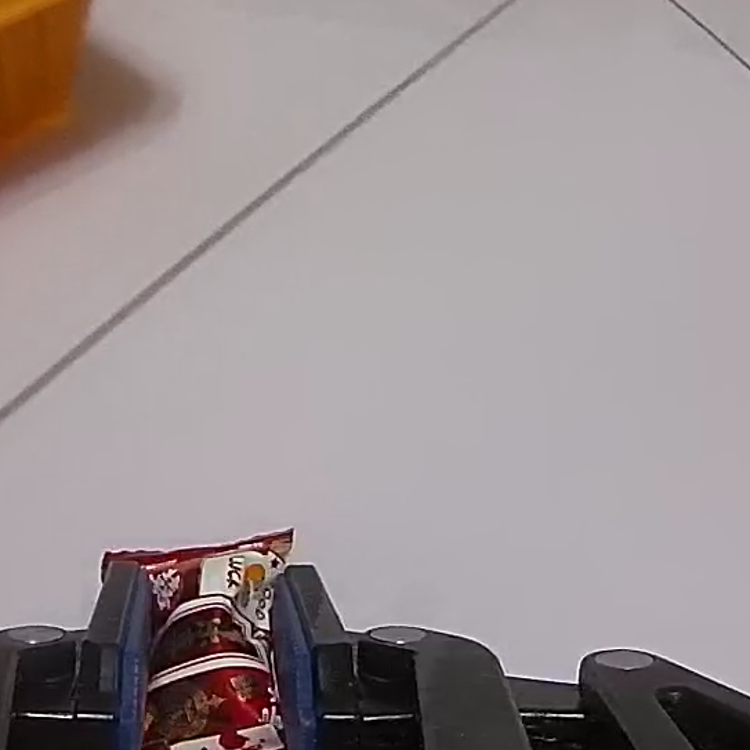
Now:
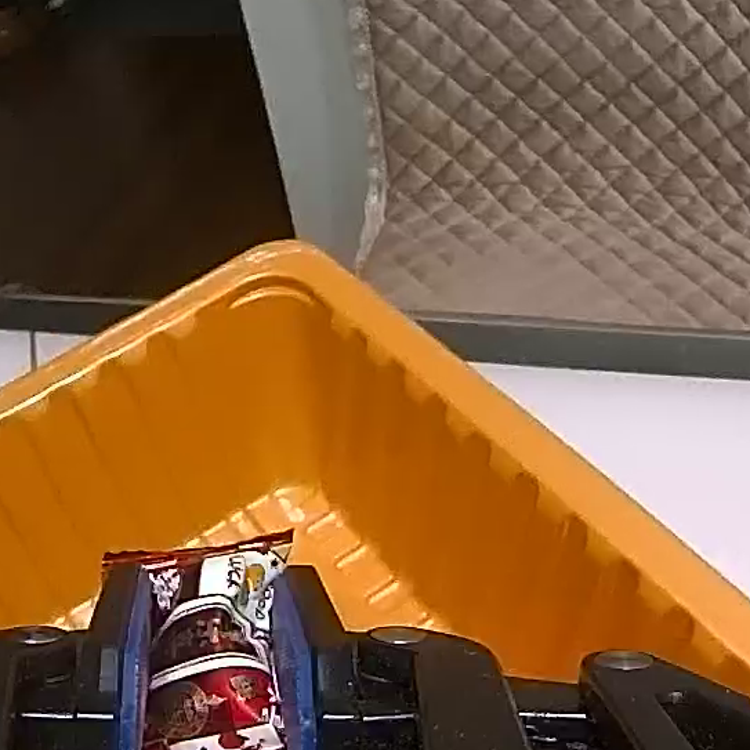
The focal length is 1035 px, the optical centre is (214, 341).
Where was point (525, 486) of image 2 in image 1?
out of view
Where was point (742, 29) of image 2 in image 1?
out of view
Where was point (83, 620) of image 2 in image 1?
out of view
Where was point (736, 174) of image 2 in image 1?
out of view
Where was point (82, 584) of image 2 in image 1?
out of view
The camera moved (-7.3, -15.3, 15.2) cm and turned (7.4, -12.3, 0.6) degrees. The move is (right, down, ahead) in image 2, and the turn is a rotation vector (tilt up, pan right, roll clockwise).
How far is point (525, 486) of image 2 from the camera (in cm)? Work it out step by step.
In image 1: out of view, so can't triangulate
Depth by eye ≈ 21.9 cm
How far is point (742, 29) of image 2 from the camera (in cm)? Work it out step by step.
In image 1: out of view, so can't triangulate
Depth by eye ≈ 75.0 cm
